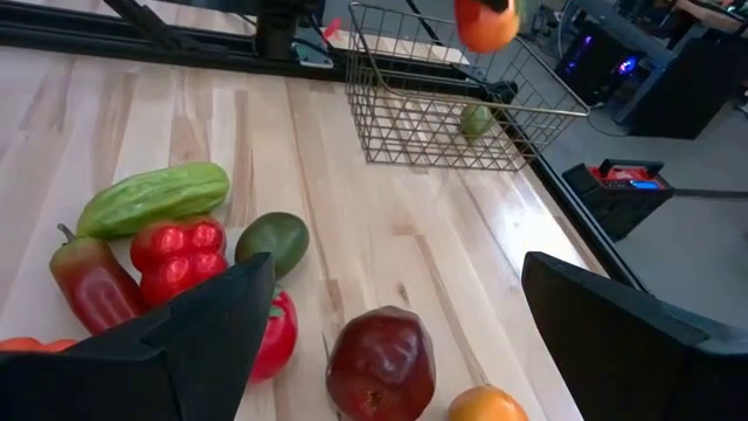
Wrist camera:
If you slide a card upward over the picture from the bottom, which of the small red tomato at 282,331 or the red bell pepper at 178,249 disappears sooner? -> the small red tomato
Hand placement for shoving the red bell pepper at 178,249 toward the gripper: left or right side of it, from the camera's view? -> left
